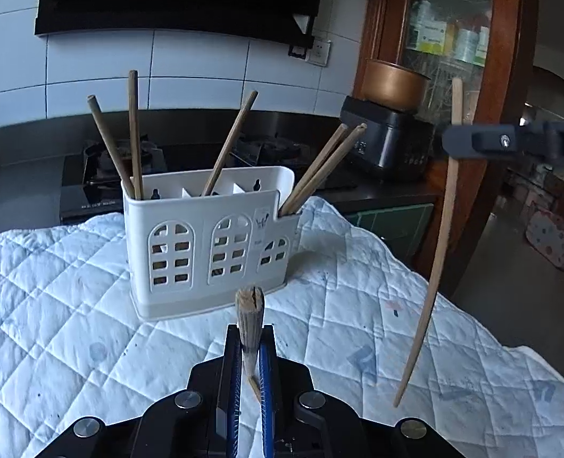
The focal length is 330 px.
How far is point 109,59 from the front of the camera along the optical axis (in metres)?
0.79

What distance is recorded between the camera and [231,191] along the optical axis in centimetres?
37.2

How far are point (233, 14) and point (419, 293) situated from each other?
93.2 centimetres

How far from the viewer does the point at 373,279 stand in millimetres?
472

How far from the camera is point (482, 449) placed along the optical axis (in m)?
0.23

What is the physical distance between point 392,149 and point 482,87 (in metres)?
0.42

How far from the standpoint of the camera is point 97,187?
0.64 meters

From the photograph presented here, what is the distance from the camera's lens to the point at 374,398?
28.7 centimetres

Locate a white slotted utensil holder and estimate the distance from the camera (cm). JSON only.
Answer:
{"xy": [206, 233], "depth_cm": 30.7}

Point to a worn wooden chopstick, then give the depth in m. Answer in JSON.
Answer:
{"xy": [249, 310], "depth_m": 0.108}

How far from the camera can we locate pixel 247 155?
2.969 ft

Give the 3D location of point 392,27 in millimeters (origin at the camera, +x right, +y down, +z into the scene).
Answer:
(470, -830, 1115)

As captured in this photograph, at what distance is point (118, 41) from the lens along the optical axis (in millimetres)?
773

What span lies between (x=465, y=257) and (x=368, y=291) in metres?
0.97

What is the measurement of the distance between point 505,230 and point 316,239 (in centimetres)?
390.2

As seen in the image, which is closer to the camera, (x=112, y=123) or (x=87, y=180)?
(x=87, y=180)

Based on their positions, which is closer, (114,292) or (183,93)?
(114,292)

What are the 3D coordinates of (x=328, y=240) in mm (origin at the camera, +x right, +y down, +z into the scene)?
(78, 19, 551)

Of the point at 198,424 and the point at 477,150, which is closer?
the point at 198,424

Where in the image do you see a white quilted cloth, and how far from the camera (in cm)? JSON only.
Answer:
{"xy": [46, 334], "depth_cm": 26.6}
